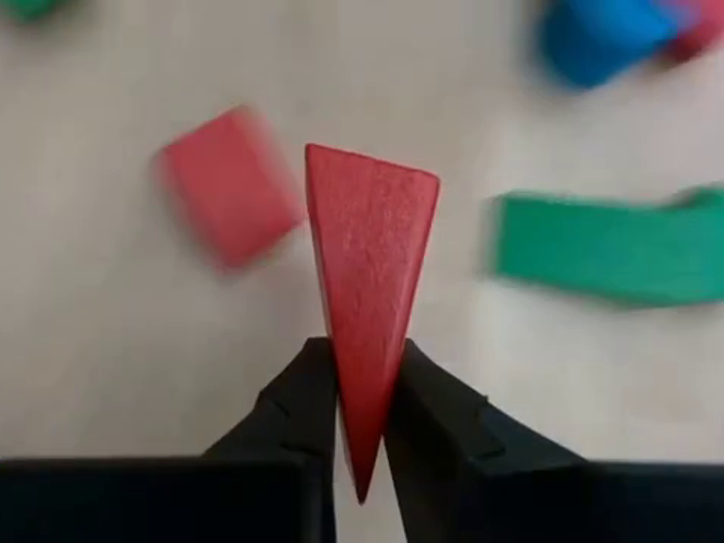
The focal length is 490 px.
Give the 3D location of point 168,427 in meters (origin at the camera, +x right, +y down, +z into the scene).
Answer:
(-0.057, 0.046, 0.139)

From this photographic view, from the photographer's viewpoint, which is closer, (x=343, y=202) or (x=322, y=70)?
(x=343, y=202)

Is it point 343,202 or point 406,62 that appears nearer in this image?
point 343,202

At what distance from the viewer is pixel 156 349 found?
142mm

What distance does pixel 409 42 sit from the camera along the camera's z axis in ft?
0.584

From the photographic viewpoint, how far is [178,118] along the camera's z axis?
0.155 metres

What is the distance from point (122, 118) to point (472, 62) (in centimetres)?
12.4

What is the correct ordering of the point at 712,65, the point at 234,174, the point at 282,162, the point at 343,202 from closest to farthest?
the point at 343,202
the point at 234,174
the point at 282,162
the point at 712,65

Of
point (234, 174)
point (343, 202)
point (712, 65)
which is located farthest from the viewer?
point (712, 65)

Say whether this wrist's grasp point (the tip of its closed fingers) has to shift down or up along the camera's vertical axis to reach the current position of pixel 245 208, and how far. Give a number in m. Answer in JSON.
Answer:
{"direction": "up", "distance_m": 0.036}

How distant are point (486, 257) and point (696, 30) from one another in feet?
0.373

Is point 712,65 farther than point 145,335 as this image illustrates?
Yes

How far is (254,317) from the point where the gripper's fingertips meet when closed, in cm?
5.3

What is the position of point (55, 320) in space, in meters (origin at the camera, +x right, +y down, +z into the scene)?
(-0.090, 0.014, 0.137)

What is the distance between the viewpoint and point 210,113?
0.157 metres

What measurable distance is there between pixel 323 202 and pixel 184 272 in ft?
0.222

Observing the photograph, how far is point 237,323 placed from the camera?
0.487ft

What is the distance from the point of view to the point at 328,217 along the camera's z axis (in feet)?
0.324

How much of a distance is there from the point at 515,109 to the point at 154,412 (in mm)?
159

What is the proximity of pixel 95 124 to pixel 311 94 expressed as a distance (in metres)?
0.071

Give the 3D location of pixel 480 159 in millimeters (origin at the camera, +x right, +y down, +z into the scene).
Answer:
(41, -39, 176)

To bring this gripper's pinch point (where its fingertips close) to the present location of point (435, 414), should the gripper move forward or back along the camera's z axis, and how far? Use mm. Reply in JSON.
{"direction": "back", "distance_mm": 37}

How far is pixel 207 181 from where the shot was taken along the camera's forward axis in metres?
0.133

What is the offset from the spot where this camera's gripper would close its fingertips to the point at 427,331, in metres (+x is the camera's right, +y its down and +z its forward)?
(0.020, 0.000, 0.052)

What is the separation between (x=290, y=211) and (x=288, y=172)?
1.07 inches

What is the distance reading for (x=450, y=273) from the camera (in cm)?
16.7

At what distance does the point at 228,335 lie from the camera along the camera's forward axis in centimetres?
14.7
